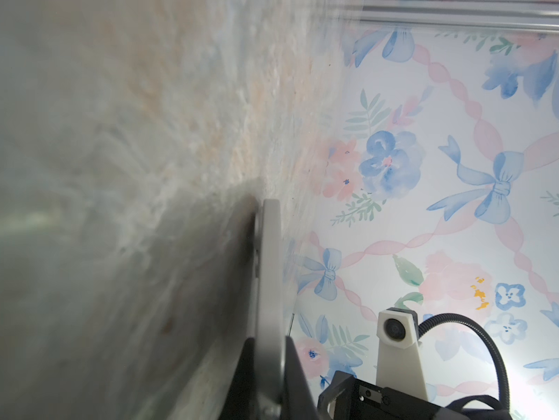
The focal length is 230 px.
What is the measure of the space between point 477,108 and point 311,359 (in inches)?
28.28

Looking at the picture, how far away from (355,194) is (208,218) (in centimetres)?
57.5

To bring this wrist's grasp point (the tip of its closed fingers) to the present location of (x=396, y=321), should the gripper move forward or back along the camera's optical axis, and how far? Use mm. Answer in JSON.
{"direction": "forward", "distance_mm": 171}

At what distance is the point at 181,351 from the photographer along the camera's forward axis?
0.227 ft

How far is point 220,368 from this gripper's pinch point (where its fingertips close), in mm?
37

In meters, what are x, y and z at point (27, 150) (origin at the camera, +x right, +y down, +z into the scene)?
(-0.028, -0.006, 0.024)

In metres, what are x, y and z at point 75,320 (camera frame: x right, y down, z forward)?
(-0.032, 0.016, 0.034)

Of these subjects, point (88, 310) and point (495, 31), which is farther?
point (495, 31)

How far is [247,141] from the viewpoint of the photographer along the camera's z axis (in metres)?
0.083

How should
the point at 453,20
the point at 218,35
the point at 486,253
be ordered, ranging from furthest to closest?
the point at 486,253
the point at 453,20
the point at 218,35

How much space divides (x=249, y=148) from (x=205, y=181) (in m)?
0.029

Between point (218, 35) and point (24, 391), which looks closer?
point (24, 391)

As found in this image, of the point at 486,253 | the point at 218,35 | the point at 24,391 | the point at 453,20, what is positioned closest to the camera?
the point at 24,391

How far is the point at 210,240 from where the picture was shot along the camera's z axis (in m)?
0.072

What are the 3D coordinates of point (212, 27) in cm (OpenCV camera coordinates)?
(-1.5, -3.7, 5.1)

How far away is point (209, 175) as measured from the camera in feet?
0.205

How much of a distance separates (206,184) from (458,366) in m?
0.797

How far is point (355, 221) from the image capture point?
2.007ft

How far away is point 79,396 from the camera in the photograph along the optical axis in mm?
37

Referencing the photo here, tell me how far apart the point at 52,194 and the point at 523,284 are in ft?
2.545

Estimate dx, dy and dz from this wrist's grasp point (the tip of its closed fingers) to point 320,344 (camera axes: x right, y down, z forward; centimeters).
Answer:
(12.3, 31.7, 59.5)

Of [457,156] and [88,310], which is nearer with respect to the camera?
[88,310]

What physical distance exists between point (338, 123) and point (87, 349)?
2.019 ft

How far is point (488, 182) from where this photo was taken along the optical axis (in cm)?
53.2

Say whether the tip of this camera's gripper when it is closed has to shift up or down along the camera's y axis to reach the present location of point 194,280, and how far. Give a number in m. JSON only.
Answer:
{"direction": "up", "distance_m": 0.033}

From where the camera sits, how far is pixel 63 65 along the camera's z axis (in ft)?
0.086

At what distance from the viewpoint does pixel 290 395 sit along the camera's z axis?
6.4 cm
